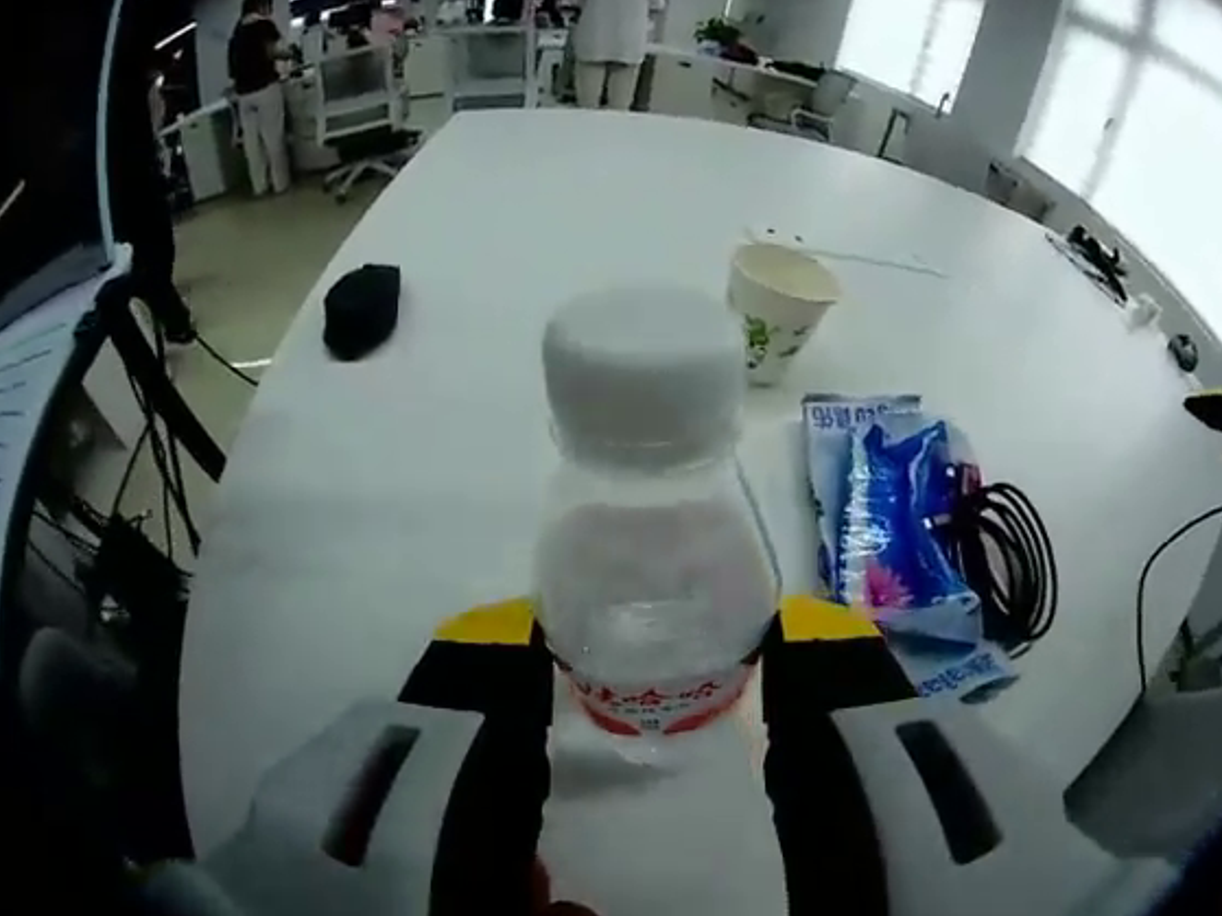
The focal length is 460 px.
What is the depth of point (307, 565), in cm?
18.1
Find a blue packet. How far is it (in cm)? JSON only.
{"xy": [890, 521], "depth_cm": 22.8}
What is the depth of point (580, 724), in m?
0.162
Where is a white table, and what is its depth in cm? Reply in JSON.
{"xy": [447, 447], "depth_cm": 24.8}
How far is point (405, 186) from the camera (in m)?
0.484
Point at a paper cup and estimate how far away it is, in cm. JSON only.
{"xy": [783, 307], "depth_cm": 26.6}
